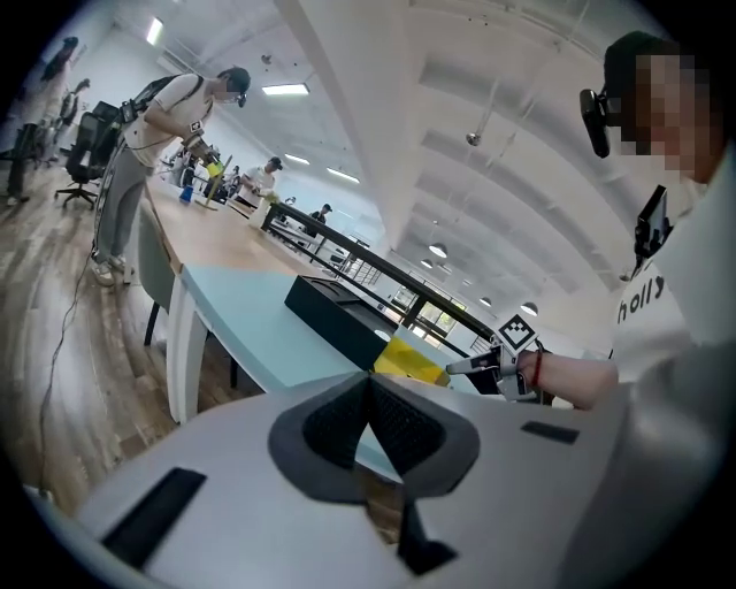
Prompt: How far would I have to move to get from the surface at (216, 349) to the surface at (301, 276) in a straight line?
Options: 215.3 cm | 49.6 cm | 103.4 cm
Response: 103.4 cm

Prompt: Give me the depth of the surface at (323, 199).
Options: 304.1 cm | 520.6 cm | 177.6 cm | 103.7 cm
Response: 520.6 cm

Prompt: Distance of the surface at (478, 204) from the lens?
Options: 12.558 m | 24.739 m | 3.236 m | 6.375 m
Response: 3.236 m

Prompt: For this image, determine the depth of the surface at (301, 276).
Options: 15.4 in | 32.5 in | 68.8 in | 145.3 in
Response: 15.4 in

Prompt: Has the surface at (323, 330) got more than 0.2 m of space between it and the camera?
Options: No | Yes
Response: Yes

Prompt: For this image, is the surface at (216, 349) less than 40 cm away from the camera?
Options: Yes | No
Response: No

